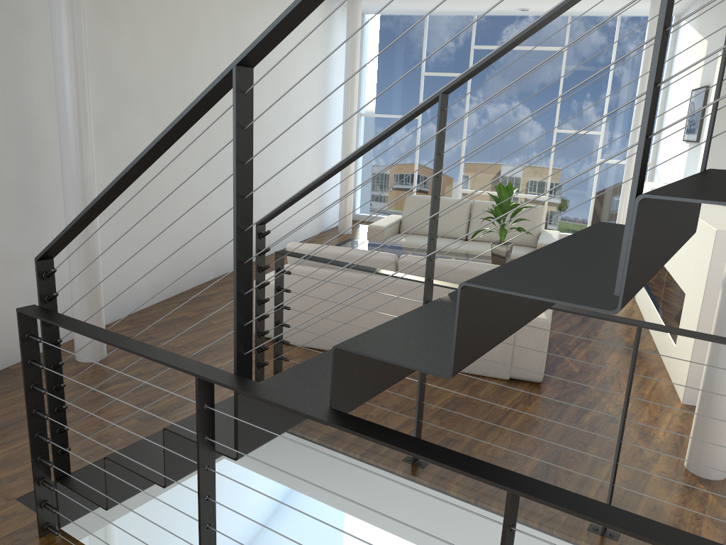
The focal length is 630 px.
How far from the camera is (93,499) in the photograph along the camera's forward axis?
1.78 m

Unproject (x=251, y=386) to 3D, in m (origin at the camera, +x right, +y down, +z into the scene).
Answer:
(-0.23, 0.20, 1.27)

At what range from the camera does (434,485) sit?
2.24 meters

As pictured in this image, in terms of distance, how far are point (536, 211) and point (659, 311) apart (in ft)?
6.27

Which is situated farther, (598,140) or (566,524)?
(598,140)

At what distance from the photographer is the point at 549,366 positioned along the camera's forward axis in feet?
11.1

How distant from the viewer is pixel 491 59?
1.80 meters

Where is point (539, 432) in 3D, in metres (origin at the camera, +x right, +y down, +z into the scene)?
(0.74, 0.61, 2.66)

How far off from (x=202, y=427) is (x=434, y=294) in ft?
6.49

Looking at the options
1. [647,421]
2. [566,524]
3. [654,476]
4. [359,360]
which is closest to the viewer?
[359,360]

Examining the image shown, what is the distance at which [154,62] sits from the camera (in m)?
3.81

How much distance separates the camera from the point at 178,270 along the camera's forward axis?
434 centimetres

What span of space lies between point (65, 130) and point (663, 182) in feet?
17.7

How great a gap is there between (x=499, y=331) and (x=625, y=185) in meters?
5.38

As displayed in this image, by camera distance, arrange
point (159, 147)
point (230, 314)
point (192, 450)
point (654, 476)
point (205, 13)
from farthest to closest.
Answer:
point (205, 13) → point (230, 314) → point (654, 476) → point (192, 450) → point (159, 147)

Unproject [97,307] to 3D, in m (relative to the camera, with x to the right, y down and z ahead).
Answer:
(-1.31, 0.09, 3.10)

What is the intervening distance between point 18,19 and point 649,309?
396 cm

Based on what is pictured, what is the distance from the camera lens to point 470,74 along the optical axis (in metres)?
1.84

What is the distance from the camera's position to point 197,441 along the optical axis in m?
1.36

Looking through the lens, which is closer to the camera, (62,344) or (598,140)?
(62,344)

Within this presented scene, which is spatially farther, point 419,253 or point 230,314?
point 419,253

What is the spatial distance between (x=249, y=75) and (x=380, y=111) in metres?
6.58

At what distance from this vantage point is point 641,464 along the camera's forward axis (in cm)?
244
